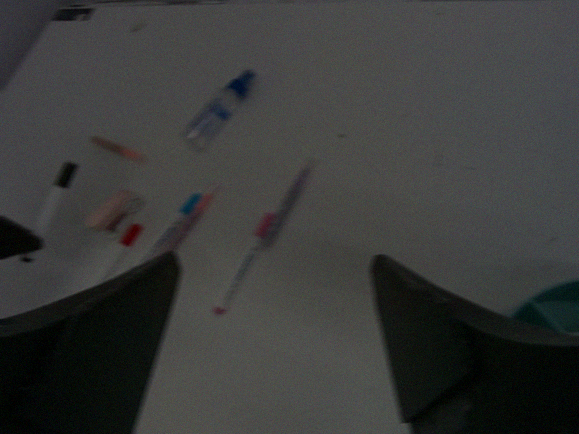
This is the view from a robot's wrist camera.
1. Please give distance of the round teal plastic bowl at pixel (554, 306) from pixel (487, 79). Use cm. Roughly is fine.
26 cm
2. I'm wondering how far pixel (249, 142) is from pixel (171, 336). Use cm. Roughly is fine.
25 cm
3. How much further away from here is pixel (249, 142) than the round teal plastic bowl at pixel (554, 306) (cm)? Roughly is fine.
20 cm
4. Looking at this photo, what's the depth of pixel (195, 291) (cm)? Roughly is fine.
40 cm
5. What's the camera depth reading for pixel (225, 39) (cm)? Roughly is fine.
55 cm
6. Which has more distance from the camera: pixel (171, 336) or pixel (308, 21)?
pixel (308, 21)
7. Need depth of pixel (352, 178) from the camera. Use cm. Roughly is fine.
39 cm
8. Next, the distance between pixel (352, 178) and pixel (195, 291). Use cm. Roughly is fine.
22 cm
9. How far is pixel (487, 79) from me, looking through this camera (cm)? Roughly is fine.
39 cm
